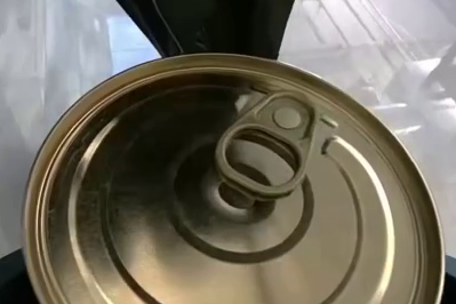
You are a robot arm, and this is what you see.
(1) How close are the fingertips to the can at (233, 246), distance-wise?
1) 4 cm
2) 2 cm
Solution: 1) 4 cm
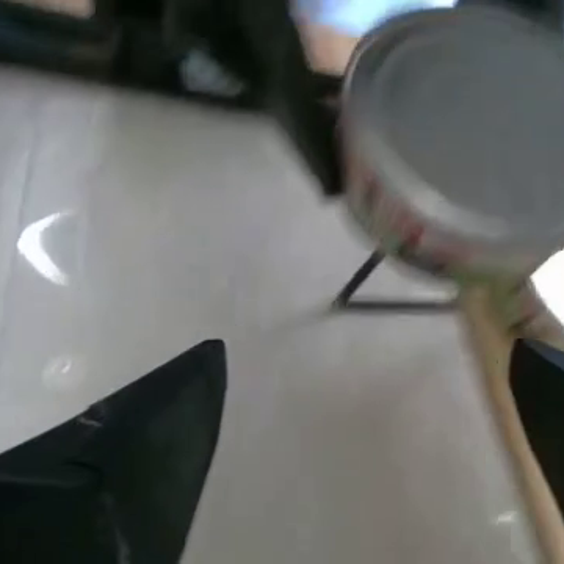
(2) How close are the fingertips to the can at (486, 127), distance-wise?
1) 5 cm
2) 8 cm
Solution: 2) 8 cm
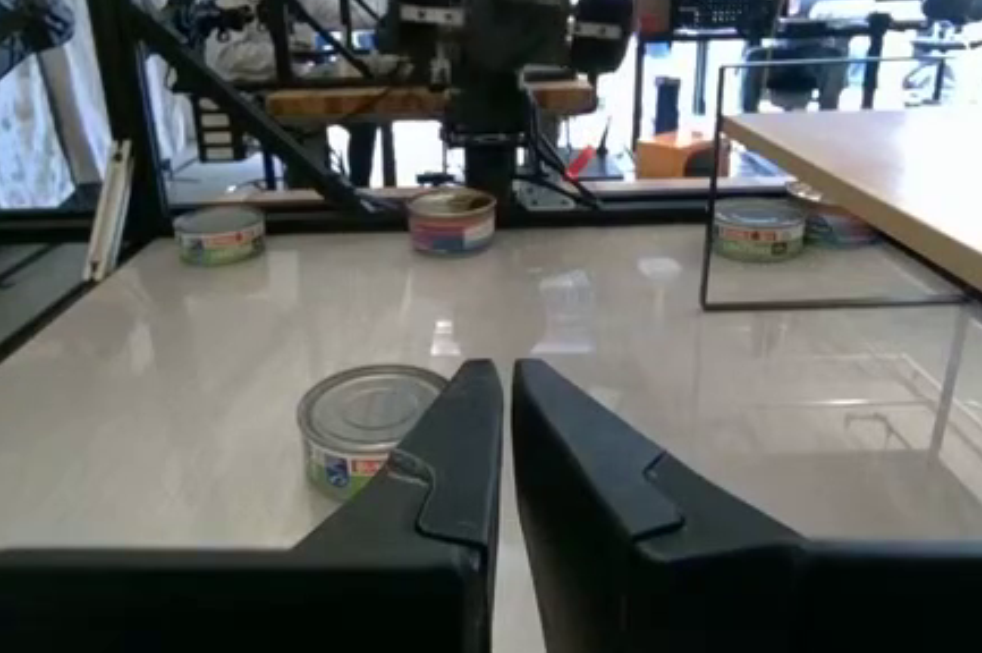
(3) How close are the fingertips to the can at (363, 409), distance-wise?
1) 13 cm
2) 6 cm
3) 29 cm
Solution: 3) 29 cm
